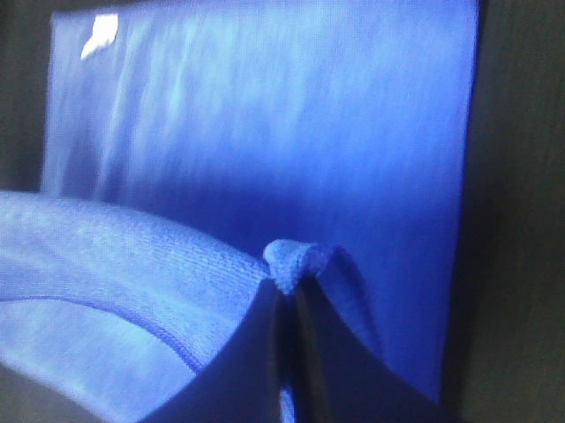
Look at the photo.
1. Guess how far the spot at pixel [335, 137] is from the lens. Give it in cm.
22.8 centimetres.
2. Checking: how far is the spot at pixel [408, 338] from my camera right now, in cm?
21.3 centimetres.
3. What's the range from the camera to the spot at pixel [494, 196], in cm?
20.0 centimetres.
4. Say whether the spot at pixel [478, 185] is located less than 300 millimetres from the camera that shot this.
Yes.
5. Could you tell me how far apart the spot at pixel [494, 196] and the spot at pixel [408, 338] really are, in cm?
7.8 centimetres.
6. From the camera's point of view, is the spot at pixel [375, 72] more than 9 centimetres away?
Yes.
